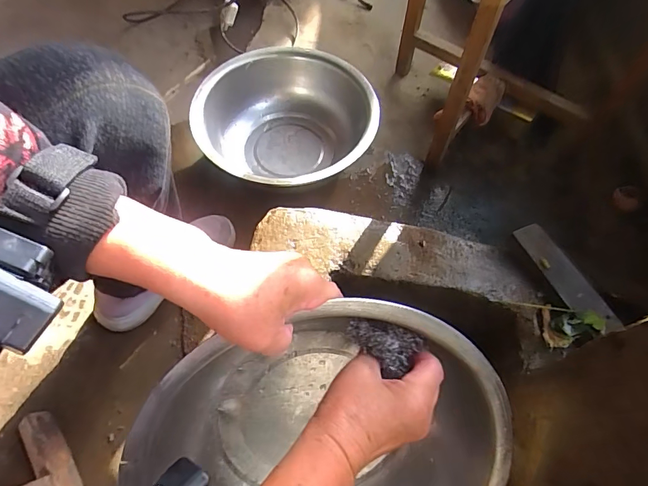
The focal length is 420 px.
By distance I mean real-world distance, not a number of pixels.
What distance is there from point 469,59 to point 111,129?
1.591 feet

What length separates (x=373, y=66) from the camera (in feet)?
3.34

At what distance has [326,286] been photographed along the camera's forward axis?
0.29 meters

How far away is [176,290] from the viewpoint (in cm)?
25.0

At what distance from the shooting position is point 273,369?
1.302ft

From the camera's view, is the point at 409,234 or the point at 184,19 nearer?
the point at 409,234

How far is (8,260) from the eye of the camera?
0.688 ft

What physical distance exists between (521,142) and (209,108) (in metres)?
0.62

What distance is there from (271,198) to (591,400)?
498 millimetres

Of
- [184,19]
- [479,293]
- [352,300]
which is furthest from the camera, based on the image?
[184,19]

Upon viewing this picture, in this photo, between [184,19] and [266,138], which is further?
[184,19]

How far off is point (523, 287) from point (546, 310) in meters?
0.04

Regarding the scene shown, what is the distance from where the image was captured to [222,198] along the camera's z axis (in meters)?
0.70

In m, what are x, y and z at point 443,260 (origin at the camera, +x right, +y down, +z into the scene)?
(0.164, 0.024, 0.572)

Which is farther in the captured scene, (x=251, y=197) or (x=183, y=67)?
(x=183, y=67)

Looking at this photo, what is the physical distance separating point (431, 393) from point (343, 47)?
892 millimetres

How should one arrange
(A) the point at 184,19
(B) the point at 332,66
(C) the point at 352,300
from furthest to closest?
(A) the point at 184,19 → (B) the point at 332,66 → (C) the point at 352,300

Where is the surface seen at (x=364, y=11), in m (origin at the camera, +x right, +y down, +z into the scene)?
(0.102, -0.584, 1.056)

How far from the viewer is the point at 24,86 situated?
0.27 metres

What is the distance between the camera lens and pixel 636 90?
662 mm

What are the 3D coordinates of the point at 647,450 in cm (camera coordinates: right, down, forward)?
(23.5, 15.0, 30.4)

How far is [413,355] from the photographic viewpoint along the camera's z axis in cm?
33.3

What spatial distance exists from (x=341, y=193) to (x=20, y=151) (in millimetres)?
589
